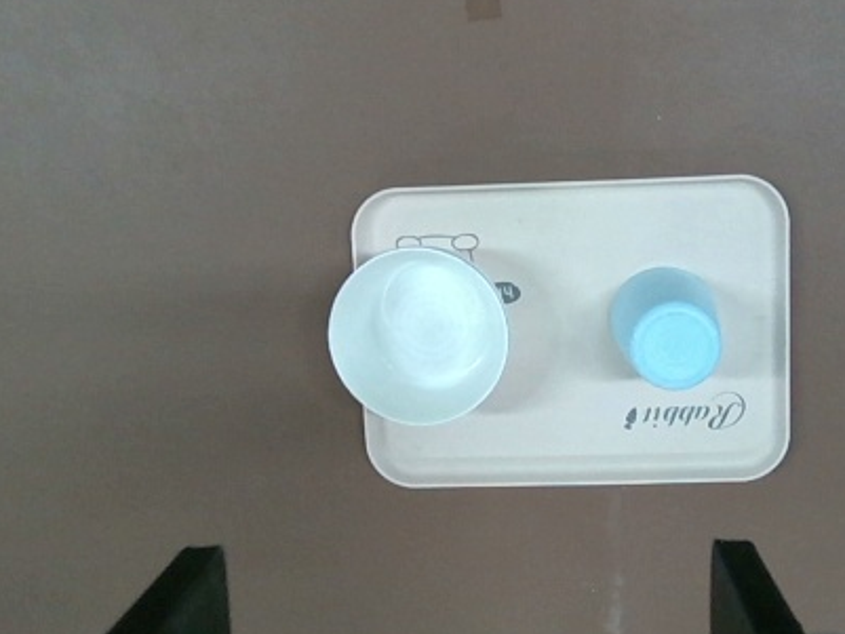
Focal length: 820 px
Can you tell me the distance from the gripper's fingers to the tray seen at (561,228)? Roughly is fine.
42 cm.
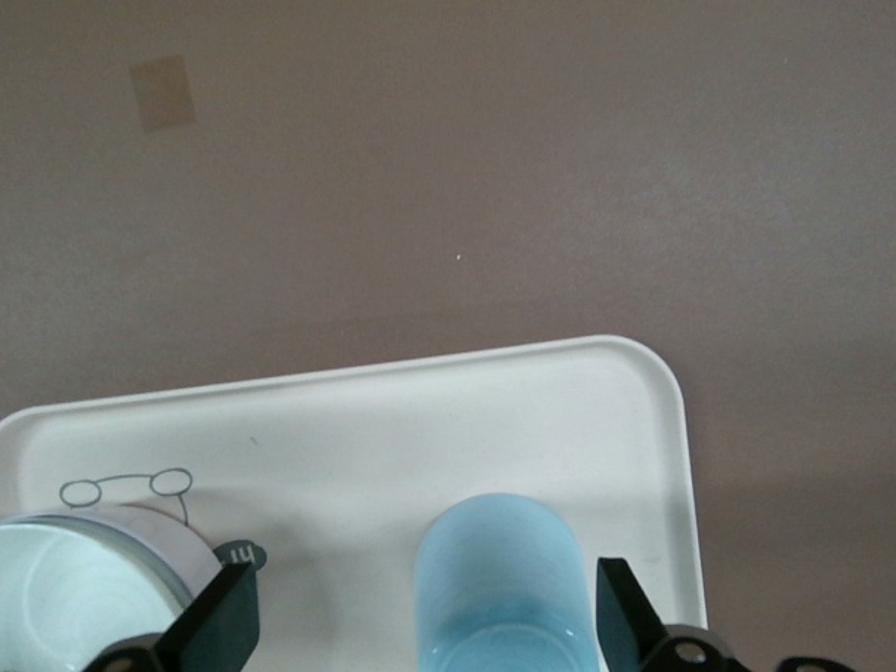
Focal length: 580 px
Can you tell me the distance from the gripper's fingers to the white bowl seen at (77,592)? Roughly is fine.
17 cm.
